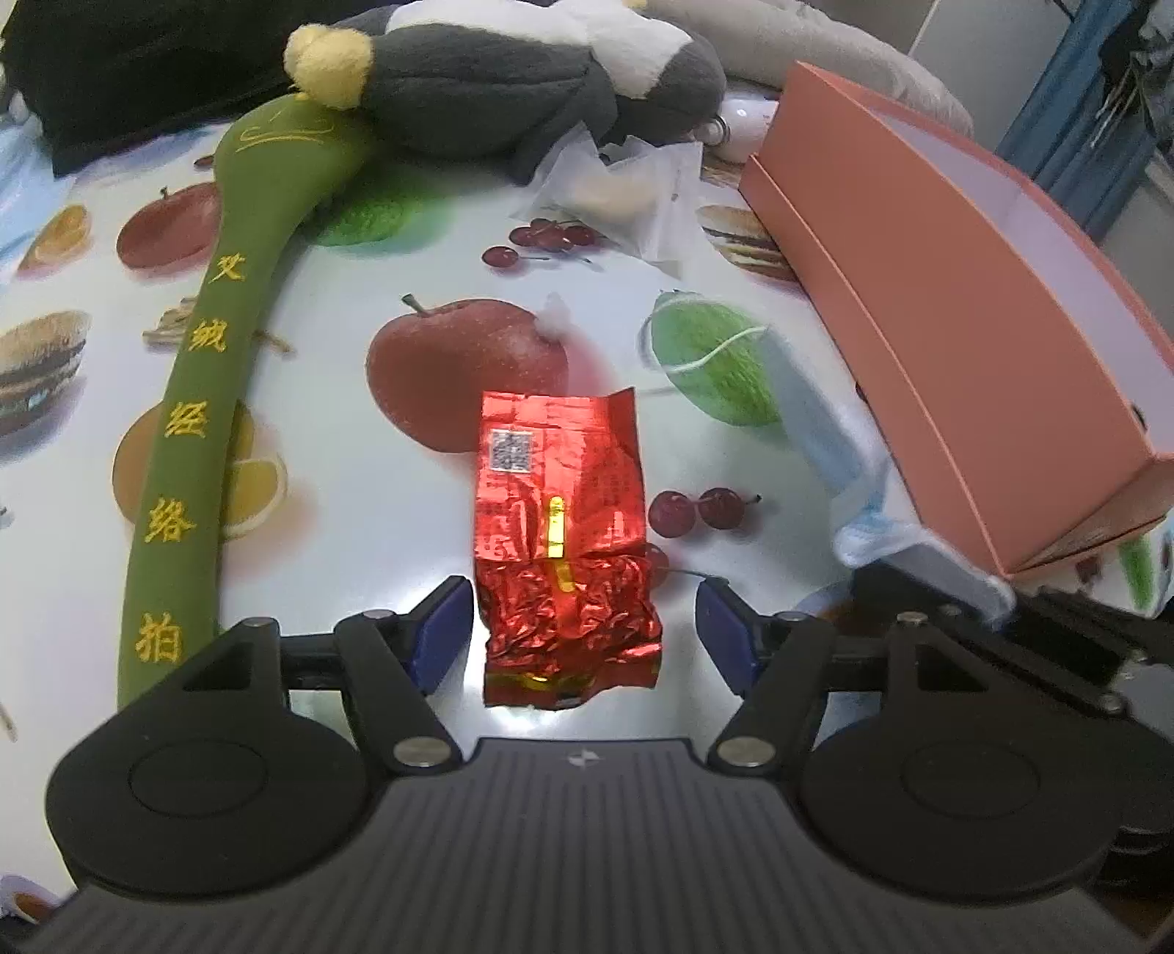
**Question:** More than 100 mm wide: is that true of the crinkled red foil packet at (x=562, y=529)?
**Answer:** No

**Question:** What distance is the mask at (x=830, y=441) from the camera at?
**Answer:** Roughly 16 cm from the viewpoint.

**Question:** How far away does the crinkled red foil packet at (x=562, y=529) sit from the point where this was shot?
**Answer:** 17 cm, roughly.

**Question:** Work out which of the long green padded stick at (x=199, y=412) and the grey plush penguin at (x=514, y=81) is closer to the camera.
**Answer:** the long green padded stick

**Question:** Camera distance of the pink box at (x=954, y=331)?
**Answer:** That's 20 cm.

